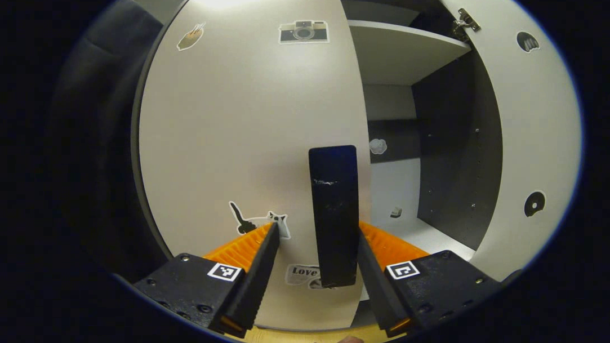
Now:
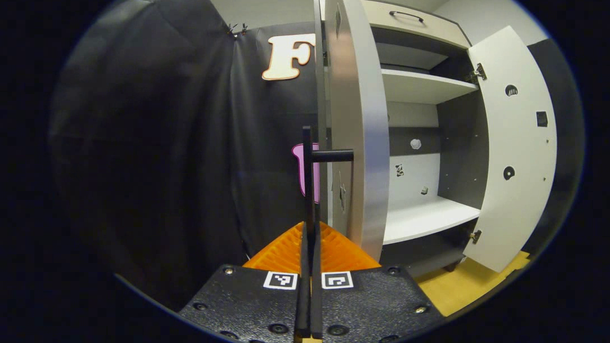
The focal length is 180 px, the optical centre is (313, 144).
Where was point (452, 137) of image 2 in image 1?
[438, 132]
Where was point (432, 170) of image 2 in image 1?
[408, 184]
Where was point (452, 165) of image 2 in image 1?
[437, 177]
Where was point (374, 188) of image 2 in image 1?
moved
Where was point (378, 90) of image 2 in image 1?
moved
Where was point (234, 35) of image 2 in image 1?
hidden
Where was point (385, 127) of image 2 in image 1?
moved
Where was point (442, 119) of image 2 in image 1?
[421, 106]
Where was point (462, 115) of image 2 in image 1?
[452, 95]
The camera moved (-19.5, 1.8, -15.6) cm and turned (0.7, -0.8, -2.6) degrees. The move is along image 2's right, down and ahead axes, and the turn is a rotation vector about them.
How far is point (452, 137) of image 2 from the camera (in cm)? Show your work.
Match in image 1: (438, 132)
Lens distortion: too large to triangulate
Estimated depth ≈ 47.9 cm
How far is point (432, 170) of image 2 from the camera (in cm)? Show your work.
Match in image 1: (408, 184)
Lens distortion: too large to triangulate
Estimated depth ≈ 56.4 cm
